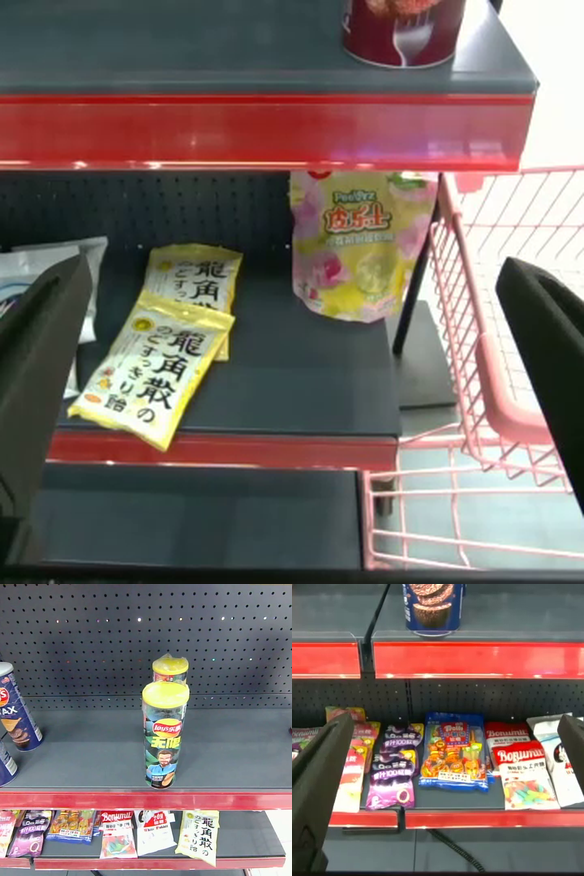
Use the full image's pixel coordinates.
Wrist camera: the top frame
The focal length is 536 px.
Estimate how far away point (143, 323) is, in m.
0.683
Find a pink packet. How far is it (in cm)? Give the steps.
Pixel: (361, 236)
Endpoints: (293, 246), (423, 246)
Size in pixels = 423 - 293 = 130 px
True size ≈ 15.8 cm
Depth = focal length · true size / size in pixels = 536 · 15.8 / 130 = 65.1 cm
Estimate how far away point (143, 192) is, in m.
0.727
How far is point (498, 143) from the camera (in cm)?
28.6
